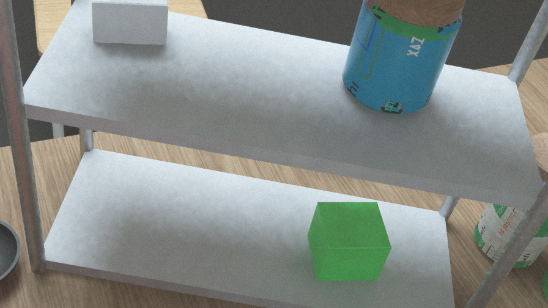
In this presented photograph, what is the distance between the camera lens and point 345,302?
673 millimetres

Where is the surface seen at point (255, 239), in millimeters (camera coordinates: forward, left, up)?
(711, 19, -91)

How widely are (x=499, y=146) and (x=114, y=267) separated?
1.242ft

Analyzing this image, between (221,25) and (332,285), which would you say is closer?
(221,25)

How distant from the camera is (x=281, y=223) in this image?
0.733 meters

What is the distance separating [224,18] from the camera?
2629 mm

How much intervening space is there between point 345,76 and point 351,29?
2193 millimetres

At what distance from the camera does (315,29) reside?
8.776 feet

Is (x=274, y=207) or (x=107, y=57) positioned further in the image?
(x=274, y=207)

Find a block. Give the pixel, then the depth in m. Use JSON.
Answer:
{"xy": [130, 21], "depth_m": 0.569}

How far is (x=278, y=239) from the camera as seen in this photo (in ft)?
2.351

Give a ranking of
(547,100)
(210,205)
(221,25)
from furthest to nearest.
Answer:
(547,100), (210,205), (221,25)

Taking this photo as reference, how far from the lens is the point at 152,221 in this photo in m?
0.707

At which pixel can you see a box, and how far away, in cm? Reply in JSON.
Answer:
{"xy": [348, 241], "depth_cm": 65.6}

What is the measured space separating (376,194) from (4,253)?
16.46 inches

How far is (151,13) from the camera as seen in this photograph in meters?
0.566

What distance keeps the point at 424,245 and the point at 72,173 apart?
40.2 cm

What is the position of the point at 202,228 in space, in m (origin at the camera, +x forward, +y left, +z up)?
(0.710, 0.076, -0.079)

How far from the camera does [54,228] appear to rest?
68.1cm
